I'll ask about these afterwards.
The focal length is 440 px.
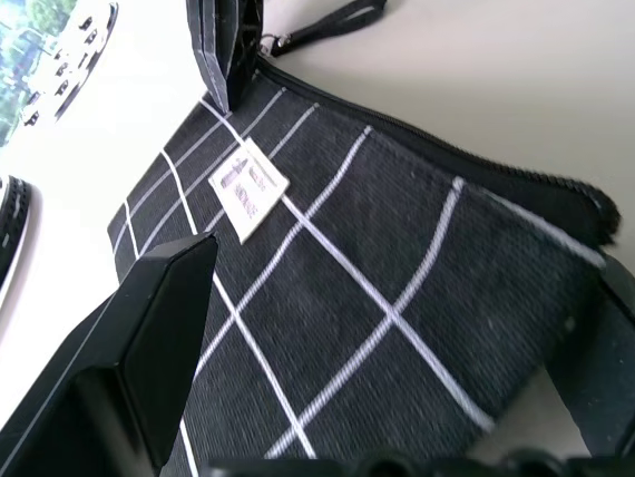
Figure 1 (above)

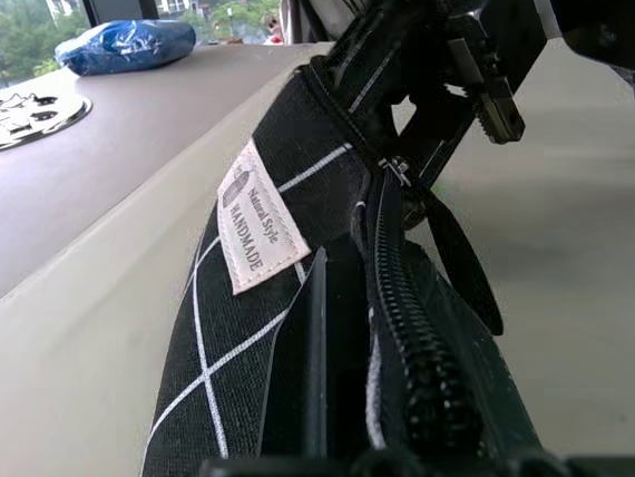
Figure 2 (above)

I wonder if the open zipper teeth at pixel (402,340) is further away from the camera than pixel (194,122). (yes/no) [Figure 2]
no

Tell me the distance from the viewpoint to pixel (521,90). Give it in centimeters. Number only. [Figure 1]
12.2

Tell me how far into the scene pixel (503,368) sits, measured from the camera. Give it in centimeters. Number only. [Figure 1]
7.9

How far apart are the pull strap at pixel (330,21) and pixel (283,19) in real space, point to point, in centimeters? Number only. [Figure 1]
5.0

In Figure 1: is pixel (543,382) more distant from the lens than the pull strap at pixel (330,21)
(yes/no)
no

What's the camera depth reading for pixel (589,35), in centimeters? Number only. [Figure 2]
13.0

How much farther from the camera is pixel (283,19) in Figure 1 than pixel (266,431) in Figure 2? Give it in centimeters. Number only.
17.0

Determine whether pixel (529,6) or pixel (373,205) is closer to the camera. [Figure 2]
pixel (373,205)

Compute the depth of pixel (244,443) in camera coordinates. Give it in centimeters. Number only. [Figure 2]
10.2

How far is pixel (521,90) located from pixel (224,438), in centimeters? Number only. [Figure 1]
12.6

